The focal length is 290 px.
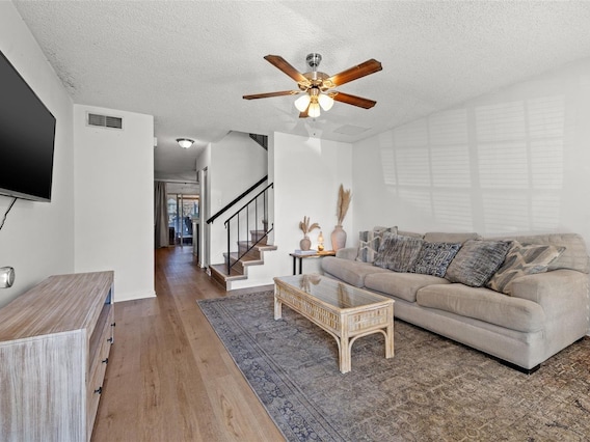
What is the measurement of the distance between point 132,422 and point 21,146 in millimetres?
1687

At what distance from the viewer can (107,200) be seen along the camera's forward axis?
12.4ft

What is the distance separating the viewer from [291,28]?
214cm

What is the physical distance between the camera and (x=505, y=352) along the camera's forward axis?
2.03 metres

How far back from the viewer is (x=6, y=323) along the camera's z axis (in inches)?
53.5

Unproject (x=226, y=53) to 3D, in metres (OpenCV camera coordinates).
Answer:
(-0.57, -1.42, 2.50)

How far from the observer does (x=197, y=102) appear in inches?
141

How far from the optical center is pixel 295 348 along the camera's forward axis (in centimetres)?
240

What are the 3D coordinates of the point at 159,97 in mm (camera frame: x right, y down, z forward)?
(-1535, -1415, 3409)

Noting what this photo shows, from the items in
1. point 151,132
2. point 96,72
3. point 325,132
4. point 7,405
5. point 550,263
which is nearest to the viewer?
point 7,405

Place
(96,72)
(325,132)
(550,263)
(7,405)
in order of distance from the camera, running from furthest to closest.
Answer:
(325,132), (96,72), (550,263), (7,405)

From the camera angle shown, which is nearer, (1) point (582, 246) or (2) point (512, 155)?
(1) point (582, 246)

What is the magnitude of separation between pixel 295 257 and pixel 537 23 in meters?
3.71

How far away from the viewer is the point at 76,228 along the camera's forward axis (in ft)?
11.9

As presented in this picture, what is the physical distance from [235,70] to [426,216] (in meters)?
2.98

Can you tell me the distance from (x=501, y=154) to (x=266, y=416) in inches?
132

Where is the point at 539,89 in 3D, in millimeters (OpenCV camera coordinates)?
(2425, -1300, 2788)

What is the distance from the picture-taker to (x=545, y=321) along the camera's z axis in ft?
6.47

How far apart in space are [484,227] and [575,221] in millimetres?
803

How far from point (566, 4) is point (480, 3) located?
0.58 m

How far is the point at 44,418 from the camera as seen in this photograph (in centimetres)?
121

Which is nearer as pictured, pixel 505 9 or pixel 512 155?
pixel 505 9

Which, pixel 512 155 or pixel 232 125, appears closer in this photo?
pixel 512 155
